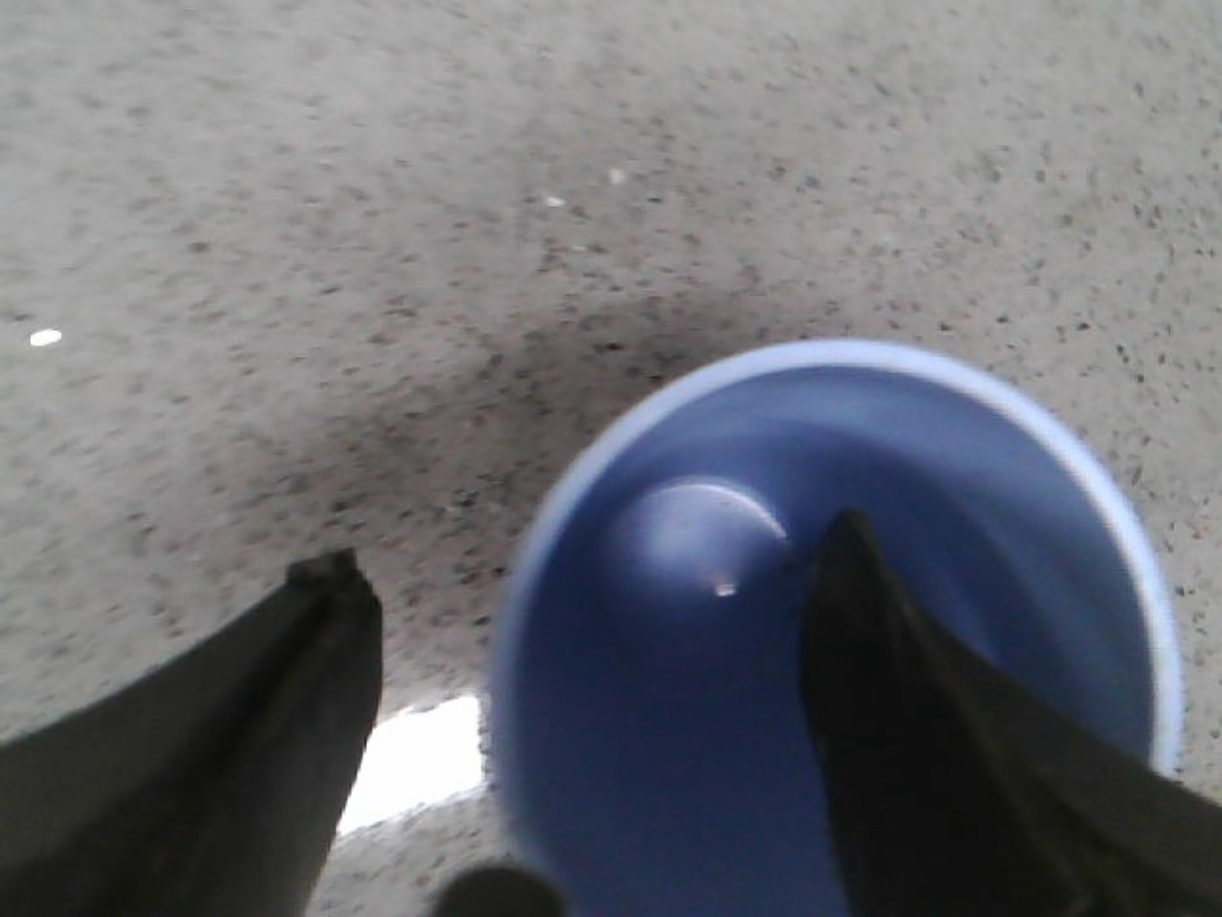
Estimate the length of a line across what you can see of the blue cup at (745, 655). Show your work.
Actual size ≈ 8.0 cm
Edges: (497, 769), (1116, 487)
Size in pixels = √((1116 − 497)² + (769 − 487)²) = 680 px
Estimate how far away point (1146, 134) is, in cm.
22.6
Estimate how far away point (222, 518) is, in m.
0.21
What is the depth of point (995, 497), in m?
0.13
